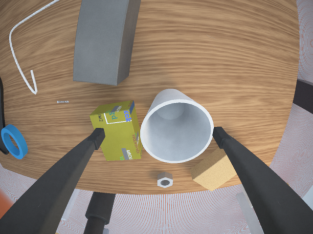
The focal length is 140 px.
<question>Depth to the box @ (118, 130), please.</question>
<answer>0.20 m.</answer>
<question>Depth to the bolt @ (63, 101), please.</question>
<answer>0.22 m.</answer>
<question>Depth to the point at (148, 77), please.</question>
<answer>0.21 m.</answer>
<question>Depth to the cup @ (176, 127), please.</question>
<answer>0.21 m.</answer>
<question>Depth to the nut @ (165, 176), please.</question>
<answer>0.27 m.</answer>
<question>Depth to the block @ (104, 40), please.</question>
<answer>0.12 m.</answer>
